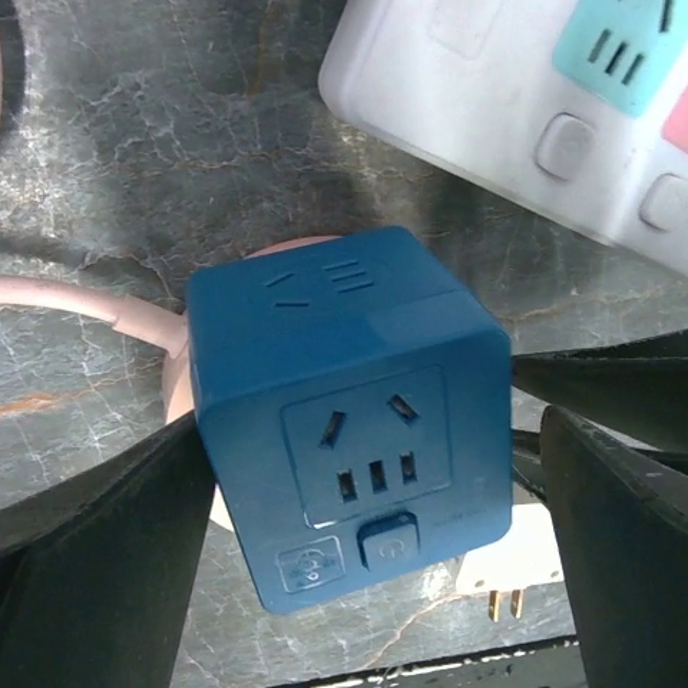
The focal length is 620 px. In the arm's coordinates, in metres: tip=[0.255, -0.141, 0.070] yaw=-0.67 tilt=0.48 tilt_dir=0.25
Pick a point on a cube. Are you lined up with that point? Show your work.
Cube: at (349, 416)
Spot straight below the gripper: (377, 423)
Gap right in the image: about -0.013 m
Gap up in the image: about 0.021 m
Image right, in the arm's axes = (cos(yaw), sin(yaw)) = (cos(-0.67), sin(-0.67)) = (0.784, -0.621)
Image up, in the arm's axes = (-sin(yaw), cos(yaw)) = (0.621, 0.784)
Move = gap right * image right + gap up * image up = -0.013 * (0.784, -0.621) + 0.021 * (0.621, 0.784) = (0.003, 0.025) m
Target = tip + move = (0.255, -0.141) + (0.003, 0.025) = (0.258, -0.116) m
Distance to move = sqrt(0.003^2 + 0.025^2) = 0.025 m
Lined up (within 0.02 m)? 0.025 >= 0.02, so no
